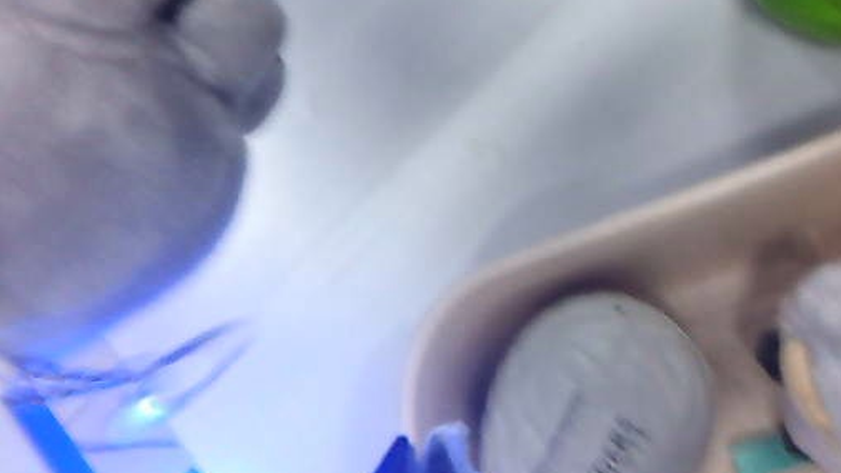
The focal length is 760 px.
1. To slide the light grey plush octopus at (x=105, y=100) away from the centre of the photo, which side of it should you push on, right or left?
right
2. Is the light grey plush octopus farther from the right or left edge of the photo?
right
